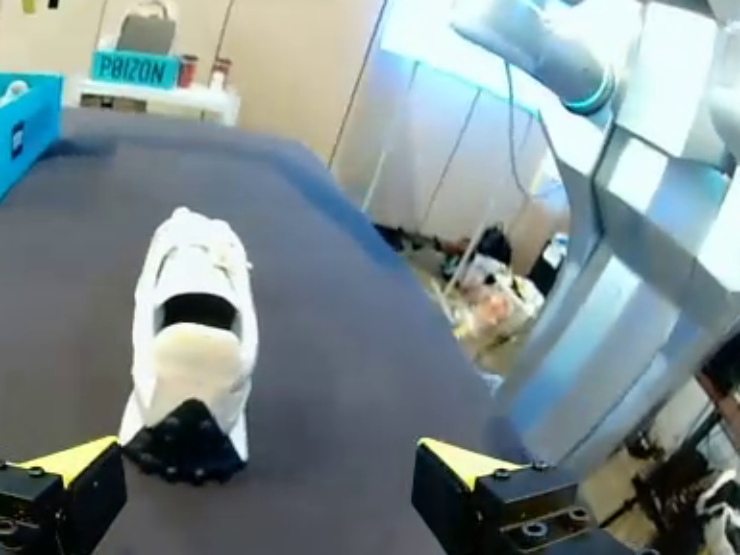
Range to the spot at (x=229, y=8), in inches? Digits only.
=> 71
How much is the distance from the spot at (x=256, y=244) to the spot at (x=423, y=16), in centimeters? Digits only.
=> 179
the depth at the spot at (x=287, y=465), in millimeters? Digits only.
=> 288
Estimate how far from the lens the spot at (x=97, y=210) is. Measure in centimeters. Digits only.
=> 46
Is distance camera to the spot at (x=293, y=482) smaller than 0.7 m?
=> yes
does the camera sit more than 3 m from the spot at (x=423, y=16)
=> no
